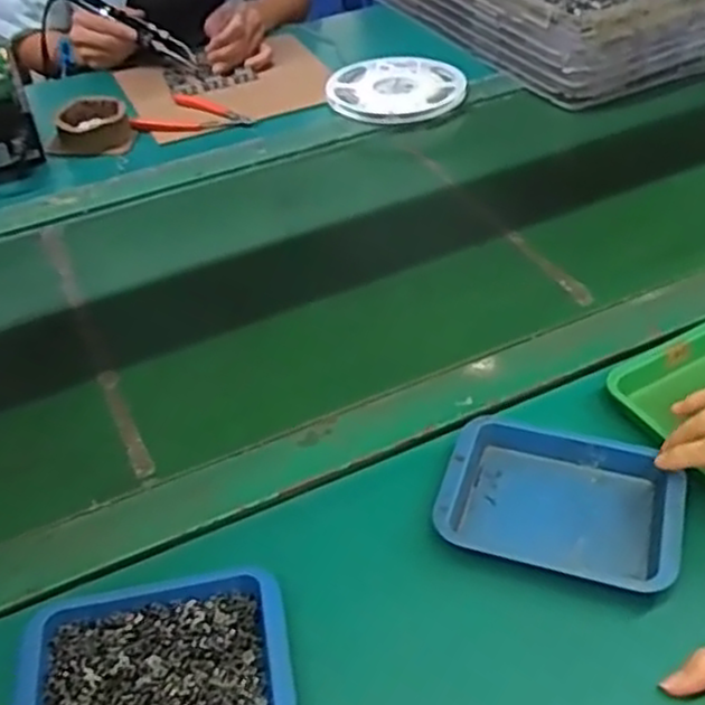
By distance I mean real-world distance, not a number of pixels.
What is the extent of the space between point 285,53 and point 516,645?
892 millimetres

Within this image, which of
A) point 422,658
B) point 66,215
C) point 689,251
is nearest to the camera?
point 422,658

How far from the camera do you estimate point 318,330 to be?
71.1cm

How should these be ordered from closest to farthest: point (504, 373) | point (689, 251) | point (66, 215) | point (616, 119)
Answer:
1. point (504, 373)
2. point (689, 251)
3. point (66, 215)
4. point (616, 119)

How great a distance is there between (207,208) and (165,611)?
508 millimetres

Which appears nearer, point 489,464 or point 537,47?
point 489,464

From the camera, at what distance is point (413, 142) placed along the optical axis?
0.990 m

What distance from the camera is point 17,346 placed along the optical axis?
2.283 feet

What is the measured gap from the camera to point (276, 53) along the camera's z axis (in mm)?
1140

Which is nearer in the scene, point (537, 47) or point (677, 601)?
point (677, 601)

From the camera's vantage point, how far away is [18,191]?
0.943m

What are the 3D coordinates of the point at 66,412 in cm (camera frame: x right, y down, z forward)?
(-23.5, 4.9, 67.9)

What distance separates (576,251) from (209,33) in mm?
622

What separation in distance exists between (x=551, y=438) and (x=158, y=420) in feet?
1.057

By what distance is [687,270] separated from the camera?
0.749 metres

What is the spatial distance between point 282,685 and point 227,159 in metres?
0.636

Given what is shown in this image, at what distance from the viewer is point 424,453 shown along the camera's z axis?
61.1 cm

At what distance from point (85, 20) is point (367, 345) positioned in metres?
0.712

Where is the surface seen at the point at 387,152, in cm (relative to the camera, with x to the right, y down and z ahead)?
(4.2, -23.5, 96.8)

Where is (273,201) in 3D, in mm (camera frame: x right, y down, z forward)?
(-89, -170, 929)

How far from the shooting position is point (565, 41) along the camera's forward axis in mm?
989

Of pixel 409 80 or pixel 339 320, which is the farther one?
pixel 409 80

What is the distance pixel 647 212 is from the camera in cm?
81.9
